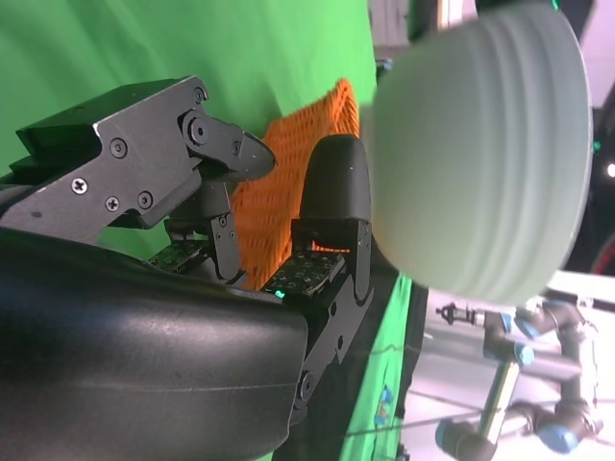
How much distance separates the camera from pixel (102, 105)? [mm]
Approximately 83 millimeters

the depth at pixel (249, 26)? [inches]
Approximately 13.8 inches

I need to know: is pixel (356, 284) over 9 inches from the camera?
Nope

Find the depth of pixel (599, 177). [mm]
Approximately 4492 millimeters

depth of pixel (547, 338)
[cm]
Approximately 150.4 centimeters

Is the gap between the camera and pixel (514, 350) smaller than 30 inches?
Nope

